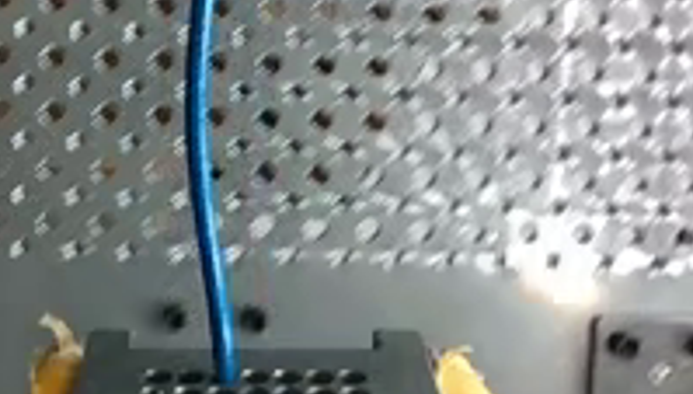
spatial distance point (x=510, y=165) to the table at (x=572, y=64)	4.4 cm
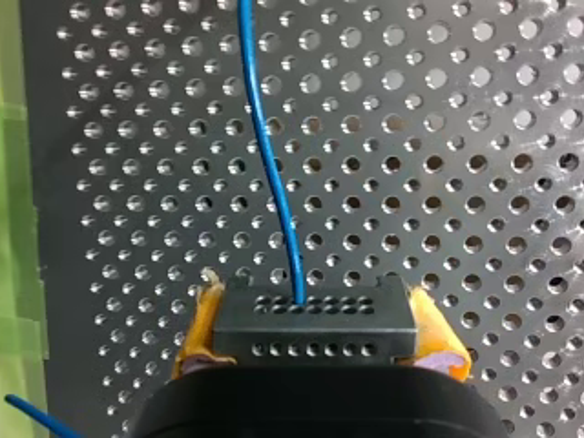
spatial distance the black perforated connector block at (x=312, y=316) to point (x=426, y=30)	18.5 cm
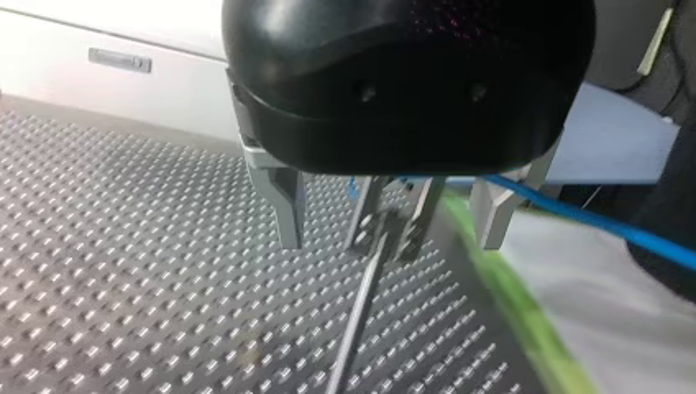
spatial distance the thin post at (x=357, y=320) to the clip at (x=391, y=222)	4.9 cm
